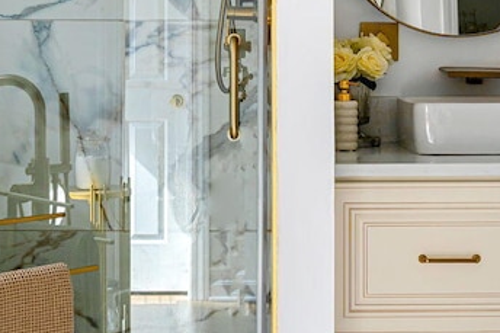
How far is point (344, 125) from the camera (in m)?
3.080
